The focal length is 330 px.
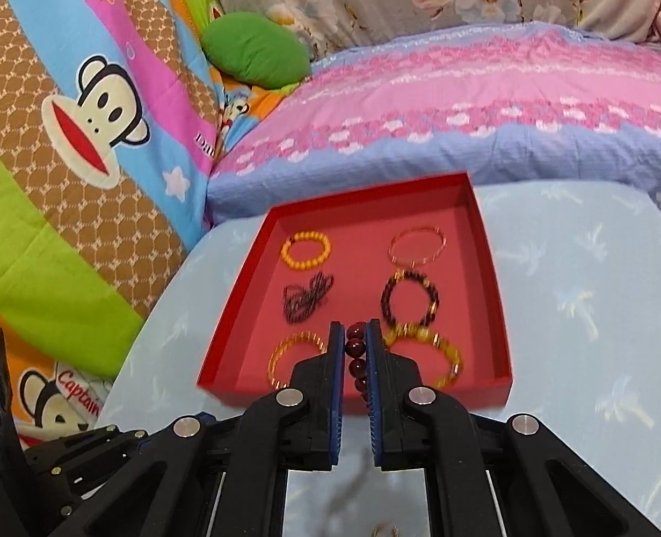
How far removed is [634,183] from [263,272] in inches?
19.60

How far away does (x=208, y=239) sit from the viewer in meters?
0.517

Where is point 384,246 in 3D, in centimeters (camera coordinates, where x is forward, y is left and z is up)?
(35.9, -5.9, 2.4)

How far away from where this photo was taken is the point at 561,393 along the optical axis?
7.33 inches

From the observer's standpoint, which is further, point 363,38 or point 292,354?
point 363,38

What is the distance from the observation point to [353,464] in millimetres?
214

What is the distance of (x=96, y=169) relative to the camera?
382 millimetres

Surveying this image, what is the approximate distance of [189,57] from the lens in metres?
0.624

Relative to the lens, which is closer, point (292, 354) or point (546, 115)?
point (292, 354)

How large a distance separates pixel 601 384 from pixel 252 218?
495 millimetres

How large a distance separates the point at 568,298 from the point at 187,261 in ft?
1.668

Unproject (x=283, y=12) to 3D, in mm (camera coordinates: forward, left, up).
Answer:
(863, 177, 846)

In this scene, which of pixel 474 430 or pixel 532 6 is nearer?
pixel 474 430

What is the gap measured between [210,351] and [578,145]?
48.4 centimetres

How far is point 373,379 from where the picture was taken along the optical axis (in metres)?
0.087

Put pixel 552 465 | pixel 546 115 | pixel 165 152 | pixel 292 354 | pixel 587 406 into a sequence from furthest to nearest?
pixel 165 152, pixel 546 115, pixel 292 354, pixel 587 406, pixel 552 465

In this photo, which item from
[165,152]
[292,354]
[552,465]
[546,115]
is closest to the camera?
[552,465]

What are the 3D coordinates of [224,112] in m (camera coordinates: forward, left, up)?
(0.729, 0.268, 0.379)

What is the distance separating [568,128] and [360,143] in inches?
12.36

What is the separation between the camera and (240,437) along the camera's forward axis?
0.066m

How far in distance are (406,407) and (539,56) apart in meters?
0.884

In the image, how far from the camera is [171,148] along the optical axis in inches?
20.04

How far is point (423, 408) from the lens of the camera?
73 mm
